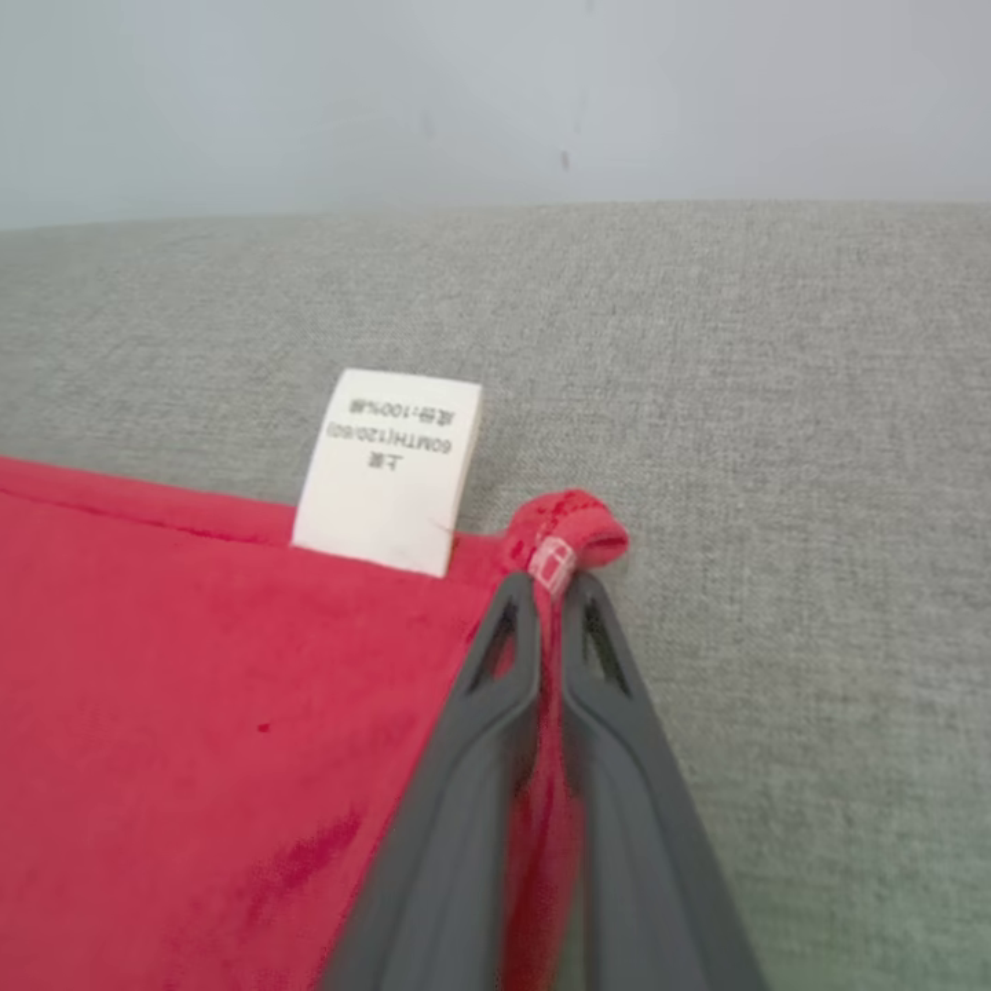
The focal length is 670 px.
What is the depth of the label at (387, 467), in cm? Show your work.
Real span: about 3.3 cm
Edges: (367, 559), (408, 375)
Apparent span = sqrt((408 - 367)^2 + (559 - 375)^2) = 189 px
Depth = focal length * real span / apparent span = 670 * 3.3 / 189 = 11.7 cm
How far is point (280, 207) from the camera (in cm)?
50.6
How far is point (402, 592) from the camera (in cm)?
10.8
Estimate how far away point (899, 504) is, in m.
0.111
